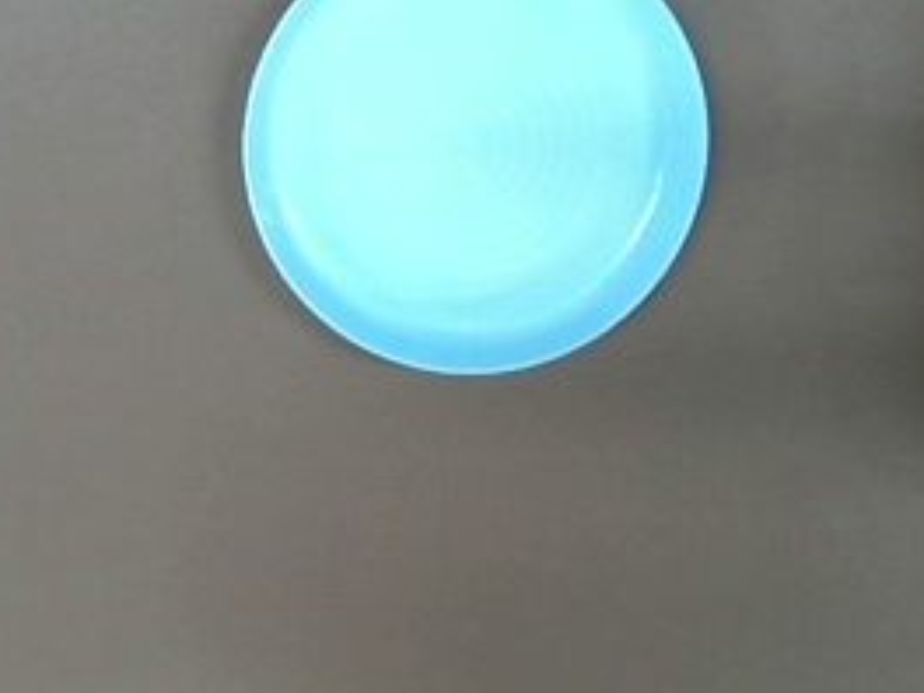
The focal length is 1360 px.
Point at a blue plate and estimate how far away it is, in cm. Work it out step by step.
Location: (474, 117)
Edge pixels: (246, 143), (705, 143)
Span in the image = 705 − 246 = 459 px
Physical span ≈ 18.5 cm
Depth = focal length × physical span ÷ span in the image = 1360 × 18.5 ÷ 459 = 54.8 cm
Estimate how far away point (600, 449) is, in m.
0.589
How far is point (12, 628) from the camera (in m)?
0.614
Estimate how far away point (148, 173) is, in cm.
56.9
